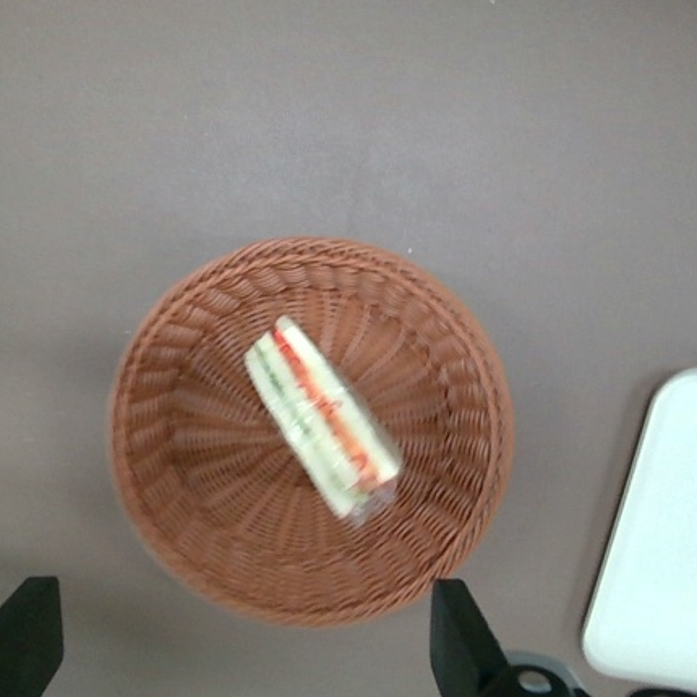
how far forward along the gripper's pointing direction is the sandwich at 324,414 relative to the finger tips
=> ~25.2 centimeters
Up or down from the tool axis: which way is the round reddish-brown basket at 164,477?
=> down
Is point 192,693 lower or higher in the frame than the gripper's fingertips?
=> lower
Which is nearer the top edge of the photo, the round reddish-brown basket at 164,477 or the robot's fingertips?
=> the round reddish-brown basket at 164,477
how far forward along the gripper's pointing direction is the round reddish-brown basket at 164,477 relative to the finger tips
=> ~32.7 centimeters
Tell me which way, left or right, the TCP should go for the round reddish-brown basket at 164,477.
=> left
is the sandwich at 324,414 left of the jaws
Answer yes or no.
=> no
